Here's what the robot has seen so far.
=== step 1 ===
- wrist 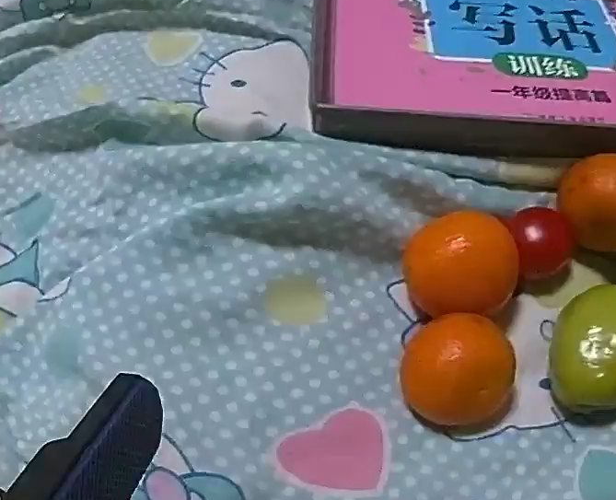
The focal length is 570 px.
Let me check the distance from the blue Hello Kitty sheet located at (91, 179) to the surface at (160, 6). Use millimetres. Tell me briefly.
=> roughly 111 mm
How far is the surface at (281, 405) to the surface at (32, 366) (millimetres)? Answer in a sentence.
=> I'd say 95 mm.
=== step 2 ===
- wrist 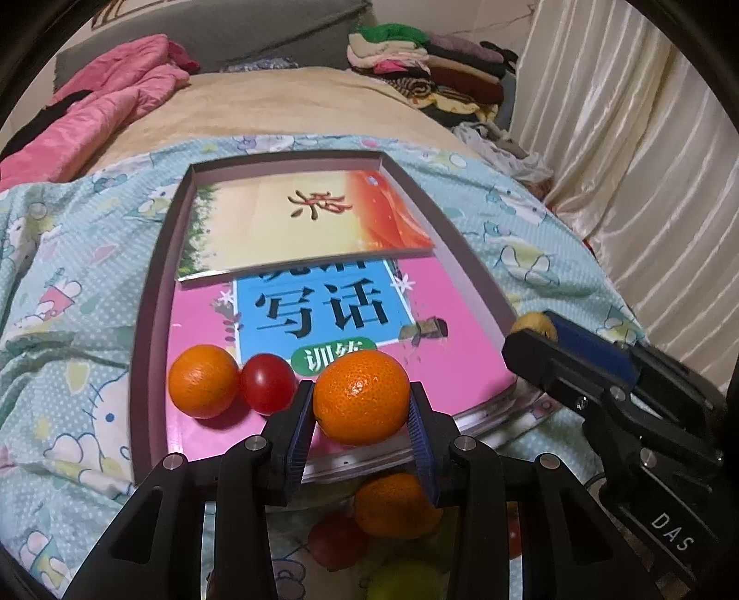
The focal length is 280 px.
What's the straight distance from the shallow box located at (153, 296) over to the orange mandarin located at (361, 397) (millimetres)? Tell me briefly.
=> roughly 149 mm
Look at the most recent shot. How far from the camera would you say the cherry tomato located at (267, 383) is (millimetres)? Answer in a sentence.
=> The cherry tomato located at (267, 383) sits about 125 mm away.
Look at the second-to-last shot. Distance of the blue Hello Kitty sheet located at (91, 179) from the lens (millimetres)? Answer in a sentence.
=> Its depth is about 224 mm.
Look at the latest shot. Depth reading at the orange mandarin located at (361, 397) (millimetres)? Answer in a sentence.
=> It's about 98 mm away.
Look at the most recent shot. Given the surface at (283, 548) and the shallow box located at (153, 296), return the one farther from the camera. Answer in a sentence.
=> The shallow box located at (153, 296) lies farther out.
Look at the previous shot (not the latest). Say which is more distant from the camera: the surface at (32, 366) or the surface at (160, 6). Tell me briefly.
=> Looks like the surface at (160, 6).
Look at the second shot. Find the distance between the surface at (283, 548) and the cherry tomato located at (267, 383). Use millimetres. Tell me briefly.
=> approx 88 mm
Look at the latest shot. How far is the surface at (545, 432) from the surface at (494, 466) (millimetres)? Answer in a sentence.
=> The distance is about 137 mm.
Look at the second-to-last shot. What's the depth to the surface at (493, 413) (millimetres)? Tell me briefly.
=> Looks like 175 mm.
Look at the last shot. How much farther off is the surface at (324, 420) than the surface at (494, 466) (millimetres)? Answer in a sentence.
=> The surface at (324, 420) is 36 mm farther back.
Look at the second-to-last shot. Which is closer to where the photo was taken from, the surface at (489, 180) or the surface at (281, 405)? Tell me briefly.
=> Closer: the surface at (281, 405)
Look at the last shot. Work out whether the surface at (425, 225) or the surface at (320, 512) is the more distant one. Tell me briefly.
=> The surface at (425, 225), by depth.
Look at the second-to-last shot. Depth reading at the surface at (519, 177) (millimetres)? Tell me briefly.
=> 213 mm.
